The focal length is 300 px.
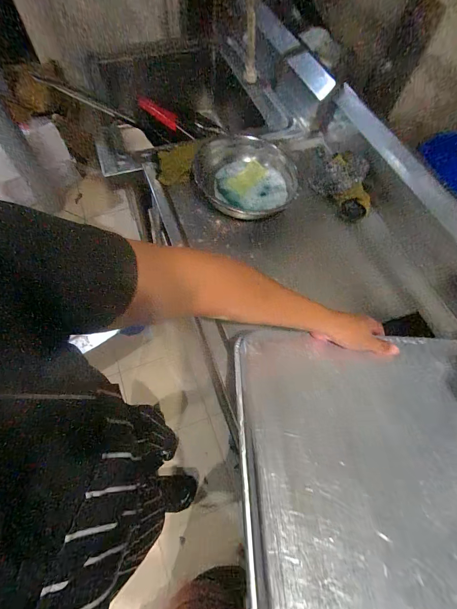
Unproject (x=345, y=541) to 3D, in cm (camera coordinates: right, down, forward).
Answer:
(11.0, 22.5, 29.9)

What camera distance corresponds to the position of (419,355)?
466 mm

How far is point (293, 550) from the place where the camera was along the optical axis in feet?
0.94

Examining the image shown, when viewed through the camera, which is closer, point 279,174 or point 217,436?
point 279,174

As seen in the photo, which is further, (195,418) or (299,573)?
(195,418)

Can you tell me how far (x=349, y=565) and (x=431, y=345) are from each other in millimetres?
333

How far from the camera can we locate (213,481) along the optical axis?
1.13m

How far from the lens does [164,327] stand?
129.1 cm

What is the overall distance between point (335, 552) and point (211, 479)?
95.8cm

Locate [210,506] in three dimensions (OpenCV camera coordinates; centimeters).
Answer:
(-7.1, 72.5, 108.7)

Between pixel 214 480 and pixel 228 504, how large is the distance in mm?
89

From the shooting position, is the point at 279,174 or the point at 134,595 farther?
the point at 134,595

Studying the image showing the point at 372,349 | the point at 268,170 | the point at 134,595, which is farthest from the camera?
the point at 134,595

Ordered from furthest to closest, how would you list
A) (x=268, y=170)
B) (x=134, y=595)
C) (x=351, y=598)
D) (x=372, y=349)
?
(x=134, y=595), (x=268, y=170), (x=372, y=349), (x=351, y=598)

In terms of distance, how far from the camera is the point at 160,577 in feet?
3.32

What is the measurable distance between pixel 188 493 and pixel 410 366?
38.82 inches

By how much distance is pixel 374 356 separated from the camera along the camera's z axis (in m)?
0.45

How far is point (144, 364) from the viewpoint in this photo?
128.6 centimetres

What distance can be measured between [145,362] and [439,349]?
1.08 m

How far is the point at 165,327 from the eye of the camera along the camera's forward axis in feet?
4.24

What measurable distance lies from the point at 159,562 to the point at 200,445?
0.38 metres

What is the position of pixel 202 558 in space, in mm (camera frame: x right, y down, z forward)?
(-97, 866, 1032)

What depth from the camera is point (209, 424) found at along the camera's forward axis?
4.012 ft
